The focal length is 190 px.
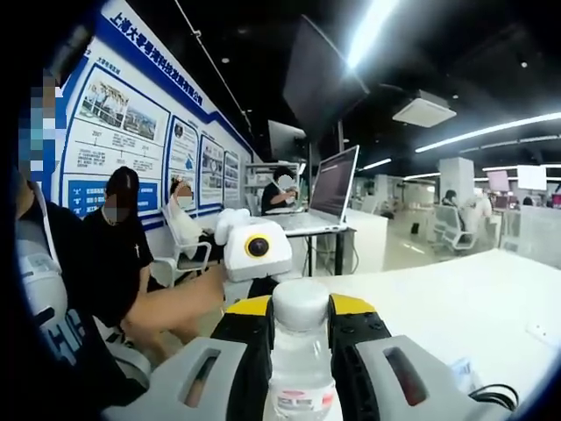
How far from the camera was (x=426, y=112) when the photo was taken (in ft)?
7.334

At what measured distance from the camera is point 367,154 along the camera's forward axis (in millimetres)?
4761

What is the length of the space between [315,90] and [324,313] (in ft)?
2.260

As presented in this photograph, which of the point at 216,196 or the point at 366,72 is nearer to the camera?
the point at 366,72

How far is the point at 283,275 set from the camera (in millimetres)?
217

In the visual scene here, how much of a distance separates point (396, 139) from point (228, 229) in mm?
4966

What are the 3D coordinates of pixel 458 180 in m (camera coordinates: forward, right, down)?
(3.414, 4.057, -0.839)

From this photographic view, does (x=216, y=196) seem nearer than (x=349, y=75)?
No

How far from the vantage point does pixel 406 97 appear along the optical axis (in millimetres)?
2182

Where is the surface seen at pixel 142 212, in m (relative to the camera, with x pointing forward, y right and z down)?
(1.169, -1.343, -0.003)

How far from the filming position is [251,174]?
4.968m

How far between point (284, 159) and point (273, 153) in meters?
0.107

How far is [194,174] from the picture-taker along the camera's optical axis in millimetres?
2138

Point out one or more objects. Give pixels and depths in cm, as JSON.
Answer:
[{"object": "laptop", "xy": [331, 191], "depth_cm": 62.6}]

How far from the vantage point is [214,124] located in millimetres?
2573

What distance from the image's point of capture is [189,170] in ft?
6.598

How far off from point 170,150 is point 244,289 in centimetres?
200.9

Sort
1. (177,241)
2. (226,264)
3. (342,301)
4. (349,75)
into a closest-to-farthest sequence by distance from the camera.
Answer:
(342,301)
(226,264)
(349,75)
(177,241)
